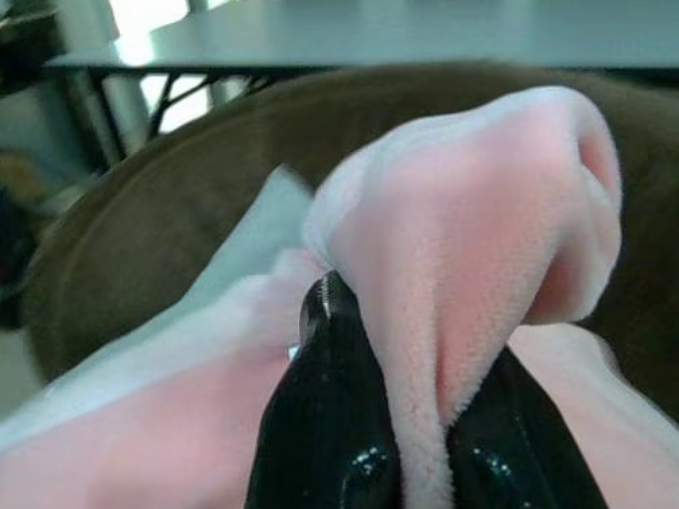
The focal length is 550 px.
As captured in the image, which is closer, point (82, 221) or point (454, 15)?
point (82, 221)

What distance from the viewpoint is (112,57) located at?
1.005 metres

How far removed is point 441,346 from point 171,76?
962mm

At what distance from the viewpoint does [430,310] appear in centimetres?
6.2

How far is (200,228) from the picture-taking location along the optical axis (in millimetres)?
659

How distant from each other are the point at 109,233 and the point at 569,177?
2.081ft

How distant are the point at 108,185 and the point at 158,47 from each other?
47.1cm

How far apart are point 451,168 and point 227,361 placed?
0.243ft

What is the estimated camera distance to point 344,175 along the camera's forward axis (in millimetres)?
90

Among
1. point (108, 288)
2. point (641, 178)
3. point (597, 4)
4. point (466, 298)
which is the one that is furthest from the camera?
point (597, 4)

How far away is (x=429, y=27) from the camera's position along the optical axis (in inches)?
35.71

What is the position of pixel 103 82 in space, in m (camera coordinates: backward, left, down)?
(-1.056, 0.455, -0.330)

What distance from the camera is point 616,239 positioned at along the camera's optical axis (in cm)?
7.6

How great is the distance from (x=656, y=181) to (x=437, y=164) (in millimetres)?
486

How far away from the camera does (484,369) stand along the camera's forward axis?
0.062 metres

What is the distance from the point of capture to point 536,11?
35.81 inches

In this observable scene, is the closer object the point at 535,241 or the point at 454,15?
the point at 535,241

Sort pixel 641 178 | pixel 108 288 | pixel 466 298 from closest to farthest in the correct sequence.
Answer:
1. pixel 466 298
2. pixel 641 178
3. pixel 108 288

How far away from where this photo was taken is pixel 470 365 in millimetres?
61

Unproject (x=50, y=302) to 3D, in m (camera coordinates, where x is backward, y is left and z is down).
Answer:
(-0.611, 0.321, 0.053)

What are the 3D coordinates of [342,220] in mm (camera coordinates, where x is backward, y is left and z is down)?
(-78, 0, -5)

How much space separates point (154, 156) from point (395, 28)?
1.600 feet

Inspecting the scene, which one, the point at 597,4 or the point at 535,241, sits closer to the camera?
the point at 535,241
